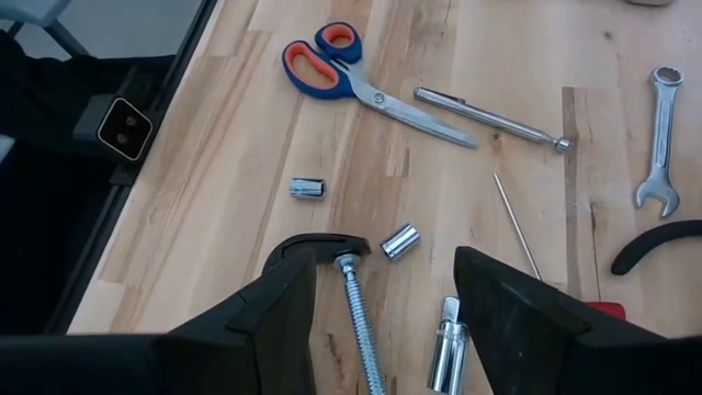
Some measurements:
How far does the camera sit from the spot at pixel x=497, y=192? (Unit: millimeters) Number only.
268
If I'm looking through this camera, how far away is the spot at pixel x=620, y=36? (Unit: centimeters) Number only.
30.6
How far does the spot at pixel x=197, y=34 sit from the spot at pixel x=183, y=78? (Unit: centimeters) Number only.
6.2
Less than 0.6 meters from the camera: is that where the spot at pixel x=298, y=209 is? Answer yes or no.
yes
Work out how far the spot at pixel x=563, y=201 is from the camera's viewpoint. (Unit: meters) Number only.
0.258
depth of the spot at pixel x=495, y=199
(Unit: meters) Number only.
0.266
